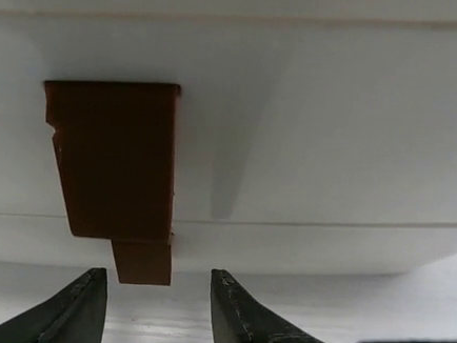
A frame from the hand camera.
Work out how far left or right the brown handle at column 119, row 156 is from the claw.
0.3 cm to the left
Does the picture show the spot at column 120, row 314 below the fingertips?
yes
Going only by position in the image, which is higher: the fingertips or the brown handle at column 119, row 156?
the brown handle at column 119, row 156
